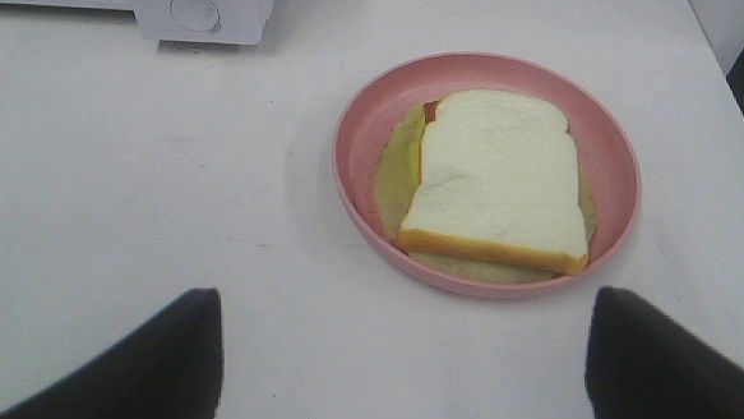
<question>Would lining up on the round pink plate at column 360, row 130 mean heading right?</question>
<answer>No</answer>
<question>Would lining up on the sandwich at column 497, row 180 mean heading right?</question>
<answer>Yes</answer>
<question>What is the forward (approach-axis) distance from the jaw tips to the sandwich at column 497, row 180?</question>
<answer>26.2 cm</answer>
